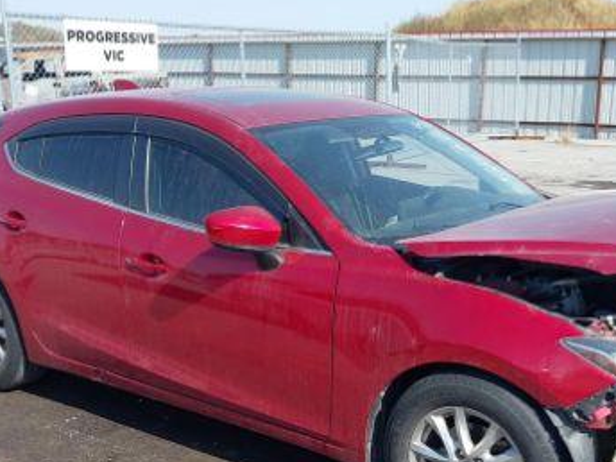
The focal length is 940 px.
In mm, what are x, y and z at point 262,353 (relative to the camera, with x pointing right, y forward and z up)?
(-186, 3843, -503)

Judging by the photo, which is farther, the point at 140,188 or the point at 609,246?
the point at 140,188

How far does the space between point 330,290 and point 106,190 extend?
147 centimetres

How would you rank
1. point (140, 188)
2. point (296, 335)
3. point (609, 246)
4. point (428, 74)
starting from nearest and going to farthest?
point (609, 246), point (296, 335), point (140, 188), point (428, 74)

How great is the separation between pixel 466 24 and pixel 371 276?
152ft

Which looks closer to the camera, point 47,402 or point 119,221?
point 119,221

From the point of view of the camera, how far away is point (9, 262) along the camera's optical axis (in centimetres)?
497

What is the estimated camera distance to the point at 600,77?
25.8 meters

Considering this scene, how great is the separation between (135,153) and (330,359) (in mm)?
1498

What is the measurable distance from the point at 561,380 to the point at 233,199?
5.36 feet

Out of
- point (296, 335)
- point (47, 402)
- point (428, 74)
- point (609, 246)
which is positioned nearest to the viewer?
point (609, 246)

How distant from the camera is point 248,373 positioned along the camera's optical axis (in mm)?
3920

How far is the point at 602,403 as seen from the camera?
3055mm

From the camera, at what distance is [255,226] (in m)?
3.63

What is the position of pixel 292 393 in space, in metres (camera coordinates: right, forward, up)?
(-0.06, 3.79, -0.66)

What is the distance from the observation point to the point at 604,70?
25738 mm

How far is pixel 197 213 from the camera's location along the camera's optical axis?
4.13m

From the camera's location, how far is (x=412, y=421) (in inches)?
135

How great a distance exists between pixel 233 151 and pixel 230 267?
0.51 meters

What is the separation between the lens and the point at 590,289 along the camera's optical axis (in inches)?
142

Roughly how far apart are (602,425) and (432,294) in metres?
0.75

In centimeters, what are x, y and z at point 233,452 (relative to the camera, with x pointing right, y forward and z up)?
(-35, 445, -105)

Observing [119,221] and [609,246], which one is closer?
[609,246]
